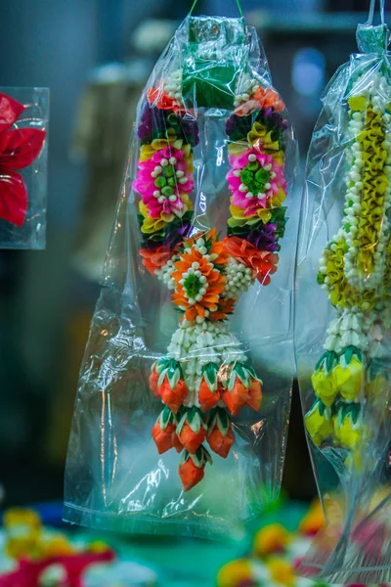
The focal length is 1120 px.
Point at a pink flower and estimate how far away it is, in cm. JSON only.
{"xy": [164, 182], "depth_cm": 76.1}
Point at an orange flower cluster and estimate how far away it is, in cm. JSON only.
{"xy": [201, 279], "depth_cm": 75.4}
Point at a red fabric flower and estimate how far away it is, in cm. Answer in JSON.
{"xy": [252, 257], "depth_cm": 75.8}
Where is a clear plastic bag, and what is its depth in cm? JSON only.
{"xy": [194, 302], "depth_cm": 75.9}
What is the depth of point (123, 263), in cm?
80.3
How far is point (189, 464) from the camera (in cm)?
77.4
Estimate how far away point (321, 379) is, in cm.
73.1
